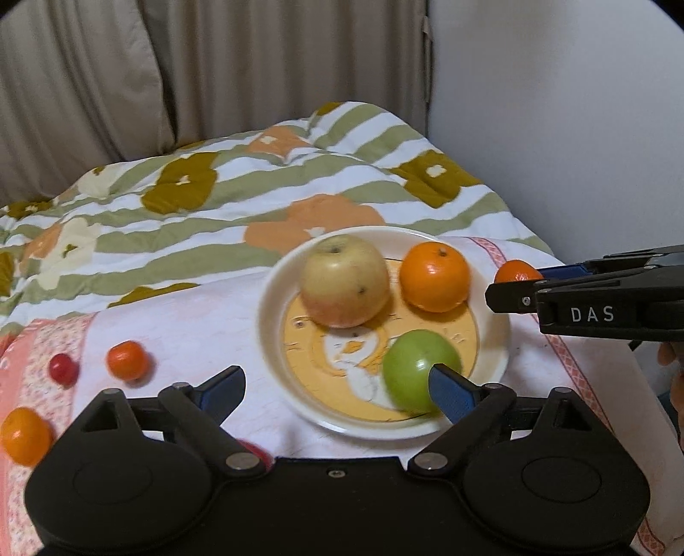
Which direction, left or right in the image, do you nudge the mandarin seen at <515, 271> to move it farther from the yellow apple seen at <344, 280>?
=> Right.
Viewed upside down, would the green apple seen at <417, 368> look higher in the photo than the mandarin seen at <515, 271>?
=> Yes.
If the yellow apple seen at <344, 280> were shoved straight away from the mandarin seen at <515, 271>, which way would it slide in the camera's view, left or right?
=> Left.
